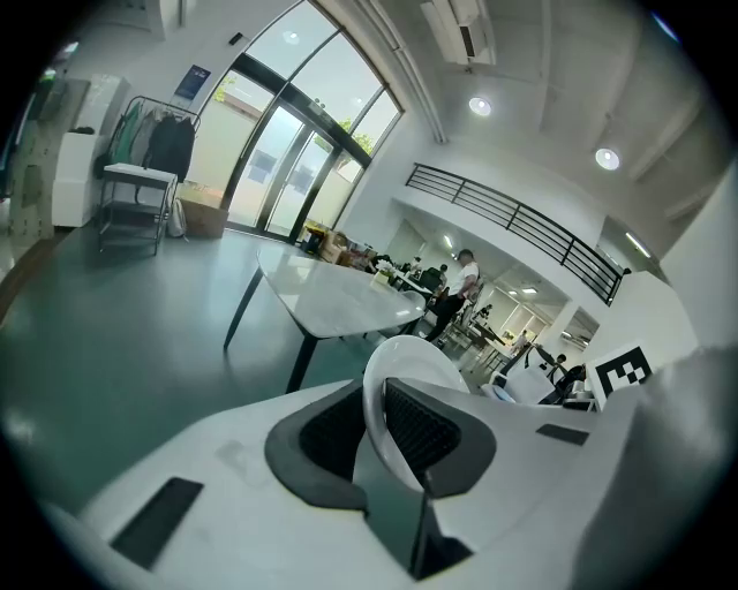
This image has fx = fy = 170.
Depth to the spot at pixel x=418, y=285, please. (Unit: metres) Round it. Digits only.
2.66
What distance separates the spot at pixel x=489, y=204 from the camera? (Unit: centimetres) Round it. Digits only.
336
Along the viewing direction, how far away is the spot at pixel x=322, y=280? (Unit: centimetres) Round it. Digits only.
86
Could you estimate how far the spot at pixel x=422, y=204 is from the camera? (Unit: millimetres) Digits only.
4195
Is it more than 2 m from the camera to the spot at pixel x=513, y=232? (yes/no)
yes
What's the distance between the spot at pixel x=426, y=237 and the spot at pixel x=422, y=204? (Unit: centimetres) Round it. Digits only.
339
